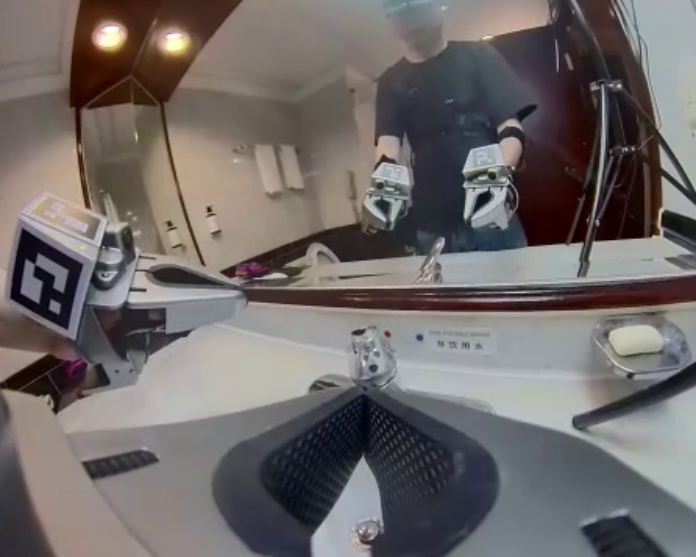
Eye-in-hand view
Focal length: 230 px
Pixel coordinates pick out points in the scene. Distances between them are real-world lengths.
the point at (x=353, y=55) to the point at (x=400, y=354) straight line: 2.13 m
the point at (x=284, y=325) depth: 0.52 m
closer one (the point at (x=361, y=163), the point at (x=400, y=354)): the point at (x=400, y=354)
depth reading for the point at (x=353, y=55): 1.40 m
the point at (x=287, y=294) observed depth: 0.47 m
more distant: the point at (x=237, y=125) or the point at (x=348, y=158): the point at (x=348, y=158)
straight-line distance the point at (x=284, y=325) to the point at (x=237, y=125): 1.65 m
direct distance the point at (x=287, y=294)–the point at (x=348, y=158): 1.66 m
